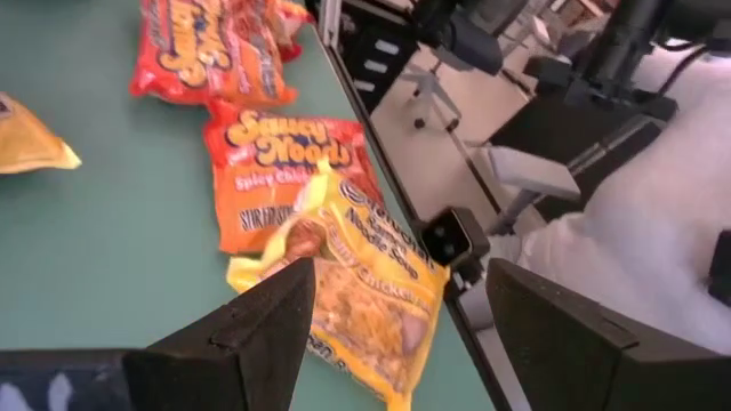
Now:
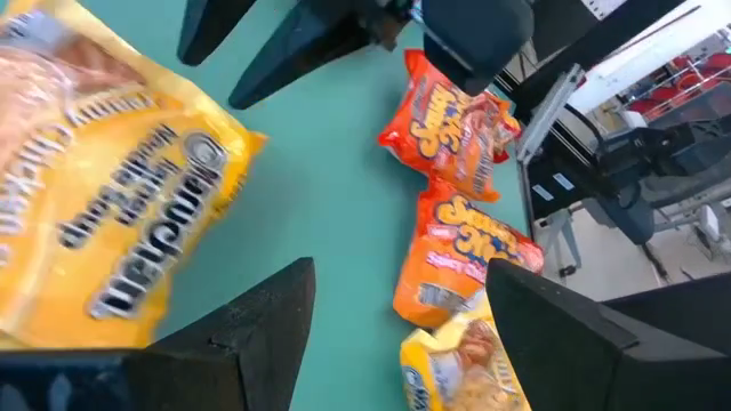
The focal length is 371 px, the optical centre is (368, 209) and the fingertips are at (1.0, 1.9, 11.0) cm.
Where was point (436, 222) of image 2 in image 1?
[231, 147]
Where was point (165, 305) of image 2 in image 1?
out of view
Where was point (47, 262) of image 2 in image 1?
out of view
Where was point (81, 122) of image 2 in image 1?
out of view
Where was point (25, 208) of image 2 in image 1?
out of view
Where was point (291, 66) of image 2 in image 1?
out of view
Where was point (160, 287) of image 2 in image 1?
out of view
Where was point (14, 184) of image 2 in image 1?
out of view
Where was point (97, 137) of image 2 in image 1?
out of view
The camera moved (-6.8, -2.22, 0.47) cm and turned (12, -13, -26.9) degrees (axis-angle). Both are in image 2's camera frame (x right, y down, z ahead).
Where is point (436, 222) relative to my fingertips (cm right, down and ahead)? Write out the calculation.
Match in image 1: (231, 147)
Lens distortion: small
Without the rotation = (231, 147) rotated by (-12, 13, 26.9) degrees = (342, 191)
Parallax in x = 342 - 436 = -94 px
Pixels from centre = 342 - 368 = -26 px
Depth = (focal length * move right - pixels from centre * move ahead) / parallax = (371 * (-6.8) - (-26) * 0.47) / (-94) = (-2522.8 - (-12.22)) / (-94) = -2510.58 / (-94) = 26.7 cm
Right of the camera = (x - centre x) * depth / focal length = (436 - 368) * 26.7 / 371 = 4.9 cm
Down from the camera = (y - centre y) * depth / focal length = (222 - 209) * 26.7 / 371 = 0.9 cm
From the fingertips = (right, down, depth) - fingertips = (4.9, 0.9, 26.7) - (1.0, 1.9, 11.0) = (3.9, -1.0, 15.7) cm
If I closed now, would that point be between the fingertips? no
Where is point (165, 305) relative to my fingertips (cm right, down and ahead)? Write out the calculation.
Match in image 1: out of view, so can't triangulate
Depth by eye: about 14.3 cm
Right of the camera = (x - centre x) * depth / focal length = (165 - 368) * 14.3 / 371 = -7.8 cm
Down from the camera = (y - centre y) * depth / focal length = (305 - 209) * 14.3 / 371 = 3.7 cm
From the fingertips = (right, down, depth) - fingertips = (-7.8, 3.7, 14.3) - (1.0, 1.9, 11.0) = (-8.8, 1.8, 3.3) cm
If I closed now, would that point be between the fingertips? no
